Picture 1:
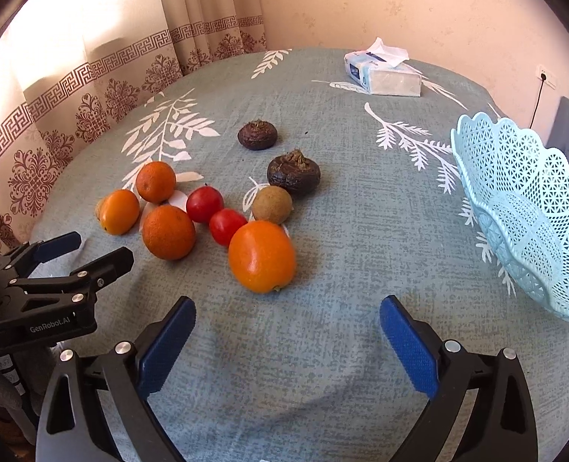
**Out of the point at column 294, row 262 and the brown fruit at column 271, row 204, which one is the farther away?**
The brown fruit at column 271, row 204.

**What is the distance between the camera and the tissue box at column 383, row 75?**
0.255 meters.

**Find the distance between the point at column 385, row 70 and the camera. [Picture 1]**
0.249 meters.

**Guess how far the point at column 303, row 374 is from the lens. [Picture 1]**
0.097 meters.

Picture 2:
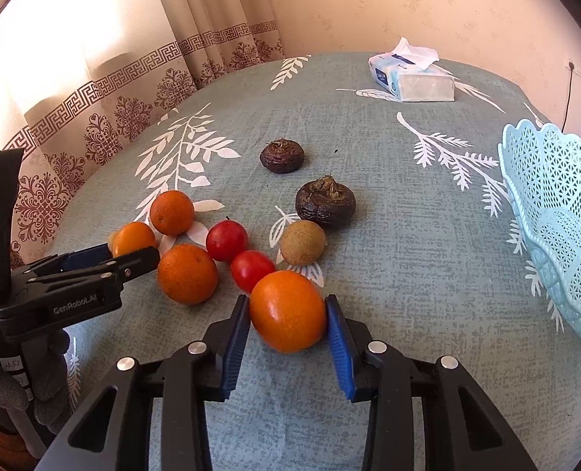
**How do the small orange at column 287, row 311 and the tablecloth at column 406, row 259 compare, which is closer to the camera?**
The small orange.

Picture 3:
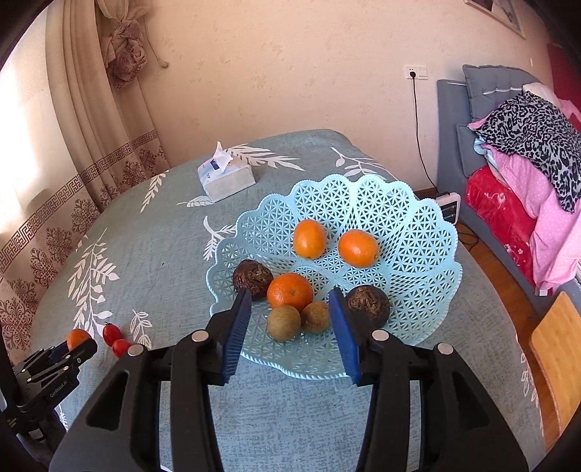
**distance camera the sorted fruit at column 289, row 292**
0.178 meters.

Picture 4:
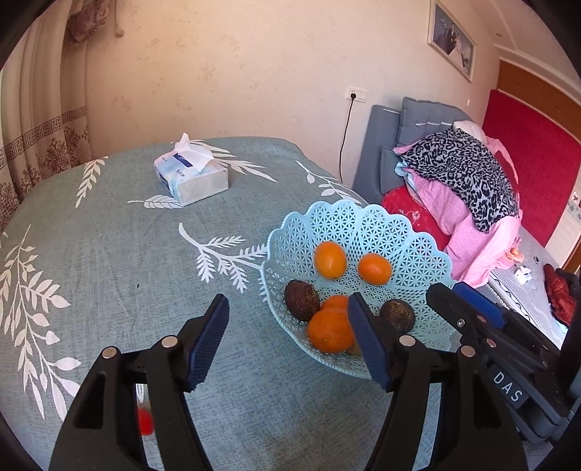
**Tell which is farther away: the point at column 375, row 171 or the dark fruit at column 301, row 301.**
The point at column 375, row 171.

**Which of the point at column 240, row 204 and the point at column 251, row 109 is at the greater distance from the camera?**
The point at column 251, row 109.

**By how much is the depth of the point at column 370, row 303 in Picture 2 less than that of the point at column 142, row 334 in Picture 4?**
0.044 meters.

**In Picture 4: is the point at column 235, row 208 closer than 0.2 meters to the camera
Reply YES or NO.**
NO.

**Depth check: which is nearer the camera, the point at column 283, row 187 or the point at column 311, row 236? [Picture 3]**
The point at column 311, row 236.

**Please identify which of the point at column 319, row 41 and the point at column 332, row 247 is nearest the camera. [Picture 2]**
The point at column 332, row 247.

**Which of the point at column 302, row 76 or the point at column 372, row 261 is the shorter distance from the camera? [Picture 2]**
The point at column 372, row 261.

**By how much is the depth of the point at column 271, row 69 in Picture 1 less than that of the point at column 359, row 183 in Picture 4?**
1.200 meters.

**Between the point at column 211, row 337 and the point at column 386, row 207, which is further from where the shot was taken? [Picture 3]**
The point at column 386, row 207.

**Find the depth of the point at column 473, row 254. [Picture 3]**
0.942 meters.

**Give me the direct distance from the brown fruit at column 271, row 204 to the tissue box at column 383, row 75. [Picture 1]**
0.276 meters.

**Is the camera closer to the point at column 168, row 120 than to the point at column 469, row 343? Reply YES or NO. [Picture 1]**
NO.

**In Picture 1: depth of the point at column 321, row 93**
0.288 meters.

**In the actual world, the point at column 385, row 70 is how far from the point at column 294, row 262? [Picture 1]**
0.309 meters.

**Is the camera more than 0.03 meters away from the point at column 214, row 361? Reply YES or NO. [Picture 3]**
YES.

